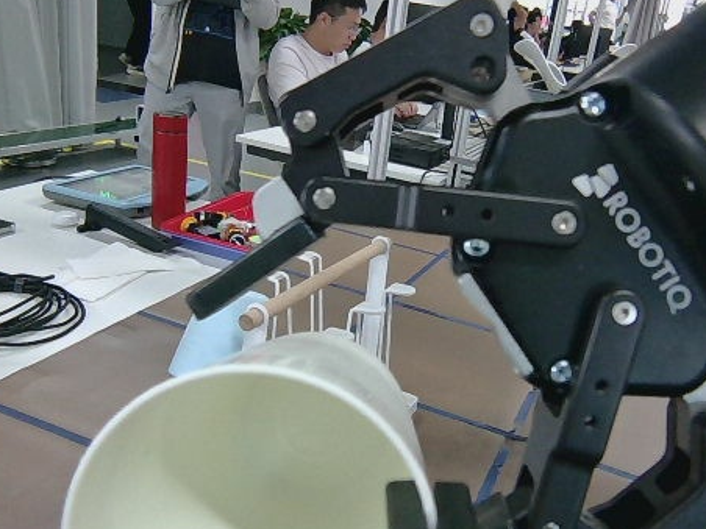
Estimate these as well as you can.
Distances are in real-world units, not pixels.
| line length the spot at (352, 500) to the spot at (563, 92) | 12.9cm |
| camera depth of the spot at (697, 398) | 18.4cm |
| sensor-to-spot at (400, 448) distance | 15.4cm |
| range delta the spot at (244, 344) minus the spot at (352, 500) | 33.6cm |
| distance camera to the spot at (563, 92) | 18.4cm |
